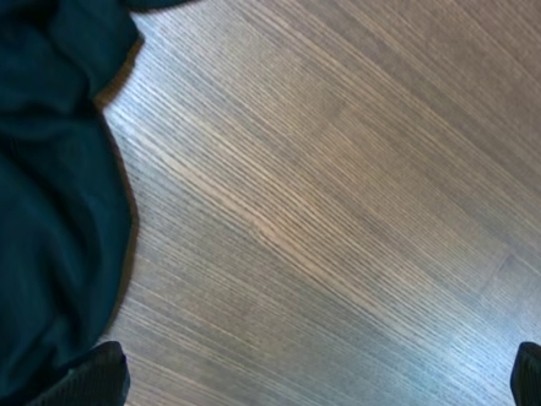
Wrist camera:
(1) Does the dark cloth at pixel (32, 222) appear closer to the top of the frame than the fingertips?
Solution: Yes.
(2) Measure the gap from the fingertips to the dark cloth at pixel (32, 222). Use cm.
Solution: Estimated at 17.7 centimeters.
